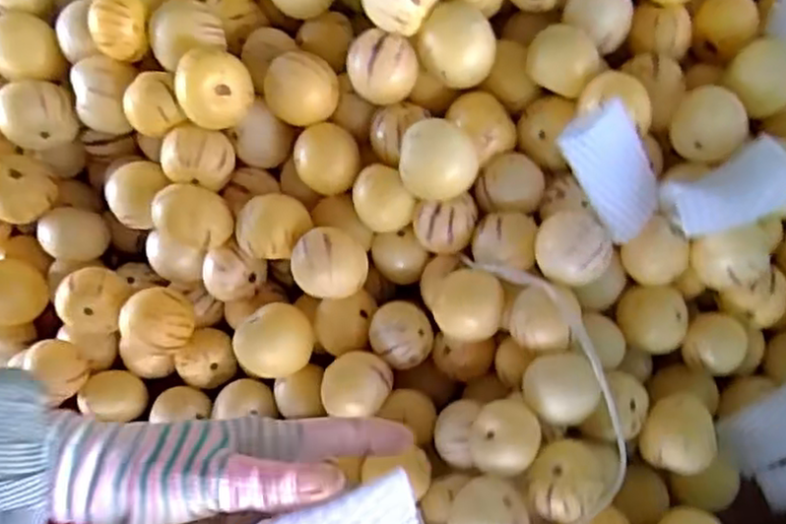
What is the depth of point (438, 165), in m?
0.47
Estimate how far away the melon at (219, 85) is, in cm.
50.4
